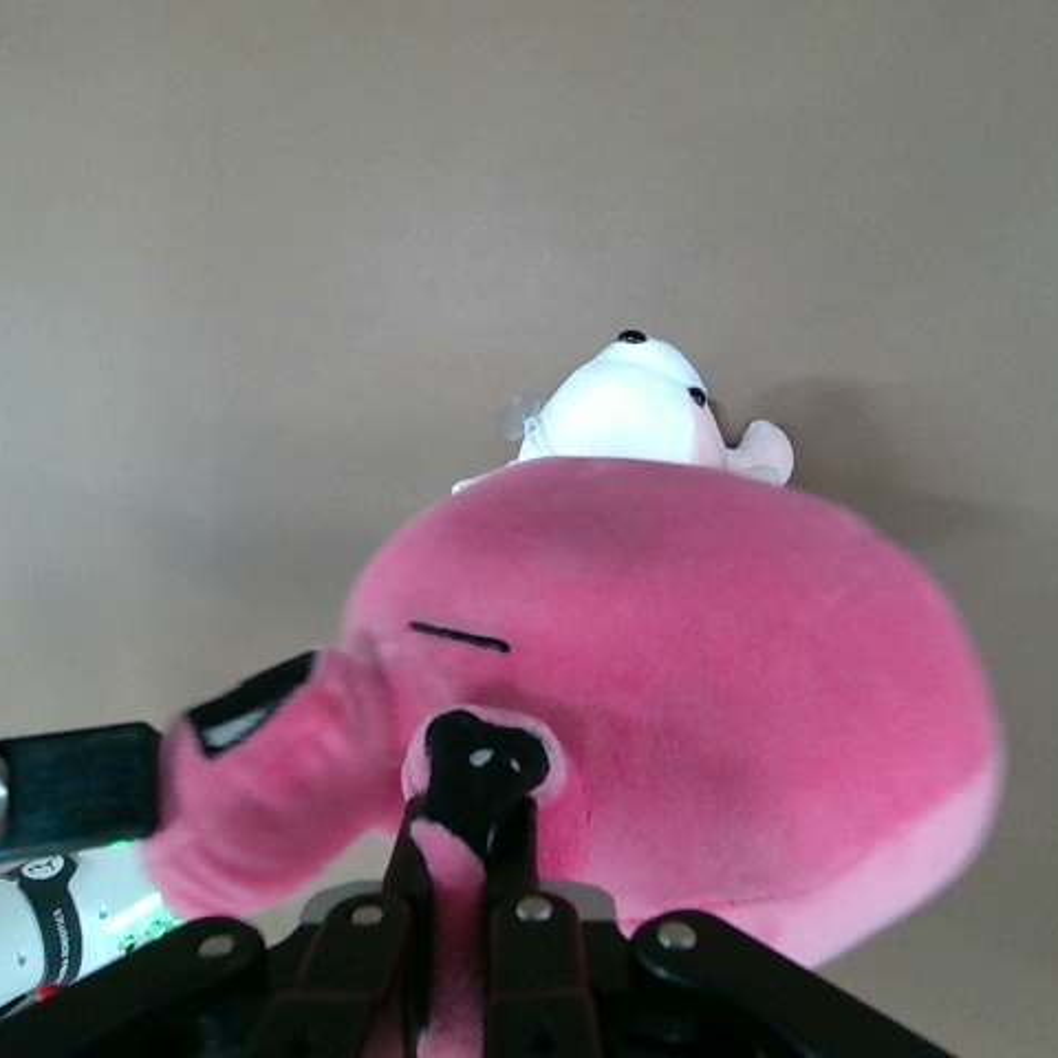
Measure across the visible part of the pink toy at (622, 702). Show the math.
Actual size ≈ 16.6 cm
Edges: (263, 676), (997, 731)
Apparent size = sqrt((997 - 263)^2 + (731 - 676)^2) = 736 px
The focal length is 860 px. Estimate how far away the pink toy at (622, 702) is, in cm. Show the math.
Distance = focal length * actual size / apparent size = 860 * 16.6 / 736 = 19.4 cm
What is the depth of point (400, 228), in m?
0.652
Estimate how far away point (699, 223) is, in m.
0.526
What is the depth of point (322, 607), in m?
0.756
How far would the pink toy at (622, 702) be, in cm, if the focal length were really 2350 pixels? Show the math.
Distance = focal length * actual size / apparent size = 2350 * 16.6 / 736 = 53.0 cm
